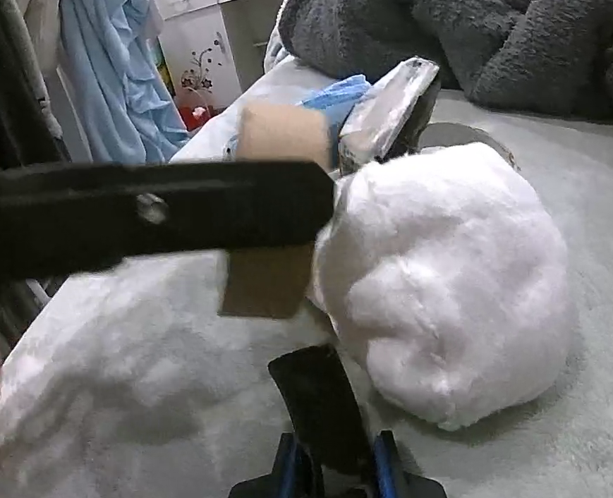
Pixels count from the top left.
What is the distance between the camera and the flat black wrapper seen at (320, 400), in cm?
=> Depth: 11.2 cm.
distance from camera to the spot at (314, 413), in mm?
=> Close to 111 mm.
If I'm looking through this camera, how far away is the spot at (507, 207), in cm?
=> I'd estimate 9.8 cm.
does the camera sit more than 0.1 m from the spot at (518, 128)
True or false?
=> True
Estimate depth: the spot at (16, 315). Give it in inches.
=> That's 35.1 in.
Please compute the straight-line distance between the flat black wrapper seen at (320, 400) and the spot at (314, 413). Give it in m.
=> About 0.004 m.
